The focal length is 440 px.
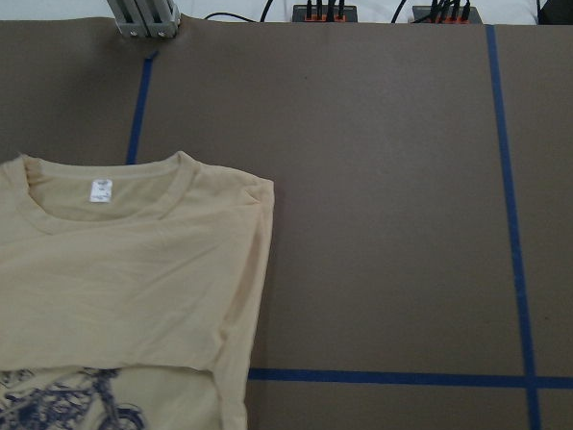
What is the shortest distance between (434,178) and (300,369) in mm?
235

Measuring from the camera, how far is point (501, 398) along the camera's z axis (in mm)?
391

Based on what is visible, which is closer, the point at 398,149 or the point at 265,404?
the point at 265,404

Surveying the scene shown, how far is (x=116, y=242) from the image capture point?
44.6 cm

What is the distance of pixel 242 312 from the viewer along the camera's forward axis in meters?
0.415

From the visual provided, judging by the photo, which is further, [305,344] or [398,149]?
[398,149]

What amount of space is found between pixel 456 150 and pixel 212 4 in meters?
0.438

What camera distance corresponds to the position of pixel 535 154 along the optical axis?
467 mm

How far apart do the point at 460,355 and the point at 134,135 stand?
0.399 metres

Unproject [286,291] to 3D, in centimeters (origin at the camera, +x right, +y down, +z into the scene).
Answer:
(0.0, 7.4, 42.9)

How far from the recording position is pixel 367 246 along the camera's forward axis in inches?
17.33

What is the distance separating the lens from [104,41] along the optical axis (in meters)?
0.531

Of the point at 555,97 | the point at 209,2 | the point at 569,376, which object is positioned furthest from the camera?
the point at 209,2

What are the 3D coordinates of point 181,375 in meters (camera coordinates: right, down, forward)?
(-0.094, 0.143, 0.399)

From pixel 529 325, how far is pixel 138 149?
42.9cm

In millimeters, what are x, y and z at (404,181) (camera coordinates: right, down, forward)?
(123, -35, 462)

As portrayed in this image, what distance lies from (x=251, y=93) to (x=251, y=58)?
0.159 feet

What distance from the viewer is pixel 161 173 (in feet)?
1.546

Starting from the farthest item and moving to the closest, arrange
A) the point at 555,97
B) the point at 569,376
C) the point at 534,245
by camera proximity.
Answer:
the point at 555,97, the point at 534,245, the point at 569,376

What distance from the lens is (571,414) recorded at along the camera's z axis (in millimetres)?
385

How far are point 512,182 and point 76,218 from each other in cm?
45.2

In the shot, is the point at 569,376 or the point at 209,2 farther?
the point at 209,2

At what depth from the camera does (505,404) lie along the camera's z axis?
1.278 feet
